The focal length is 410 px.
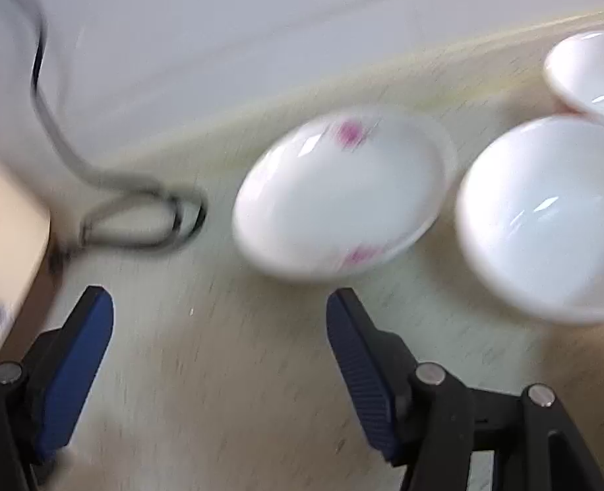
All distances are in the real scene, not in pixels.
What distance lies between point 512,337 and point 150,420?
206 millimetres

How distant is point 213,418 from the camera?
208 mm

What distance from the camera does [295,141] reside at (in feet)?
1.00

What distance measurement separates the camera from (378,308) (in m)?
0.22

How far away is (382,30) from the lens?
272 mm

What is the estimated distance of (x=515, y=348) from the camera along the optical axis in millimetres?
175

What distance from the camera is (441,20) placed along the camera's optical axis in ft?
0.86

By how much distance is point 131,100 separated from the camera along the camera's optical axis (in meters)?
0.32

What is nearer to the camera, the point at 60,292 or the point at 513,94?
the point at 513,94

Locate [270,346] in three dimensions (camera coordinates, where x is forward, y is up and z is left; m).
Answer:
(0.228, -0.058, 0.017)

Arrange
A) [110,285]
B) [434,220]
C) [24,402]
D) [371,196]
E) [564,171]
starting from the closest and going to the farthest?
[24,402] → [564,171] → [434,220] → [371,196] → [110,285]

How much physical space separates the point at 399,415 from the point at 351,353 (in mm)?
26

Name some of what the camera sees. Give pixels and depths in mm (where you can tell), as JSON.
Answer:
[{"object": "shallow flowered dish", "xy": [340, 201], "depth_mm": 281}, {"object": "plain white bowl", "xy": [571, 214]}, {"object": "cord", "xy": [148, 245]}]

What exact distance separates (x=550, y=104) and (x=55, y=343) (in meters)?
0.34

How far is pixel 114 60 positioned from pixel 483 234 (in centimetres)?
30.8

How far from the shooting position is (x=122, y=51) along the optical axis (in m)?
0.28

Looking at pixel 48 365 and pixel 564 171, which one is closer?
pixel 48 365

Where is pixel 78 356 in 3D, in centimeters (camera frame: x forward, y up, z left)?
(8.3, -2.8, 5.2)
